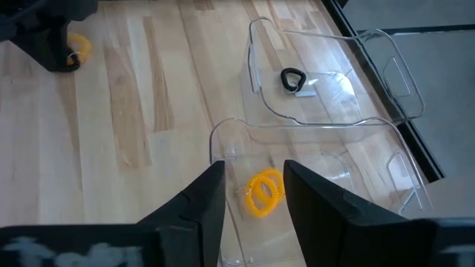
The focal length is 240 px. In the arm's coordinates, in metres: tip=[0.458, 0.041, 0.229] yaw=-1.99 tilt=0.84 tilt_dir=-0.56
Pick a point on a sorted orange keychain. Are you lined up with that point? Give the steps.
Sorted orange keychain: at (263, 192)
Going straight down, the gripper lands at: (216, 226)
Offset right in the picture ~ 0.065 m
Offset up in the picture ~ 0.045 m
Picture right, in the arm's axes = (cos(yaw), sin(yaw)) = (cos(-1.99), sin(-1.99)) = (-0.407, -0.913)
Picture up, in the arm's axes = (-sin(yaw), cos(yaw)) = (0.913, -0.407)
Move = offset right * picture right + offset up * picture up = 0.065 * (-0.407, -0.913) + 0.045 * (0.913, -0.407) = (0.015, -0.078) m
Target = tip + move = (0.458, 0.041) + (0.015, -0.078) = (0.473, -0.037) m
Distance to move = sqrt(0.015**2 + (-0.078)**2) = 0.079 m
Lined up (within 0.02 m)? 0.079 >= 0.02, so no
